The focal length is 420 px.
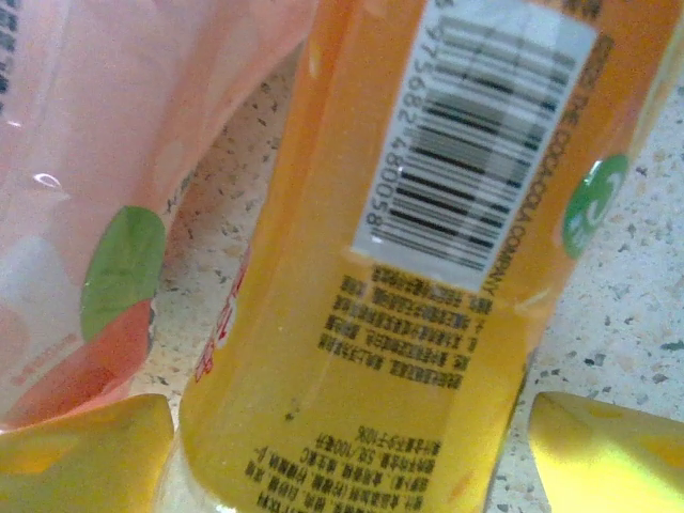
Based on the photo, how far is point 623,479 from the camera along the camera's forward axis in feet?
0.210

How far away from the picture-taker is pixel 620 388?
4.22 inches

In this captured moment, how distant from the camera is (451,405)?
0.171 ft

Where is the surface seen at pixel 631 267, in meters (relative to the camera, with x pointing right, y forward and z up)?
(0.072, 0.104, -0.002)

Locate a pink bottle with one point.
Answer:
[96, 192]

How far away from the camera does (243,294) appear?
0.199ft

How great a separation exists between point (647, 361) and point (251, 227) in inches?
4.32

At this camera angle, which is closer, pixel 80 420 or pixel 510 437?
pixel 80 420

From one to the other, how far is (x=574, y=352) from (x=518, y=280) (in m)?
0.072

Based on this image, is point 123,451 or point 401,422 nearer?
point 401,422

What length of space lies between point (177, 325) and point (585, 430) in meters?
0.106

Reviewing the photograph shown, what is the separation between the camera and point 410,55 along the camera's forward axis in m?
0.045

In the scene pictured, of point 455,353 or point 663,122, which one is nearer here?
point 455,353

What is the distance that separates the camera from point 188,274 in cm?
12.2

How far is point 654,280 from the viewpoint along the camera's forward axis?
103mm

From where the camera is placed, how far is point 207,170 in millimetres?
118

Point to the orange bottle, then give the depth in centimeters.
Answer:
(406, 321), 4.9 centimeters

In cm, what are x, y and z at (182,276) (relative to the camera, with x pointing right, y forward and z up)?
(-4.7, 12.2, -0.5)

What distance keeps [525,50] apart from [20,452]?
9.4 cm
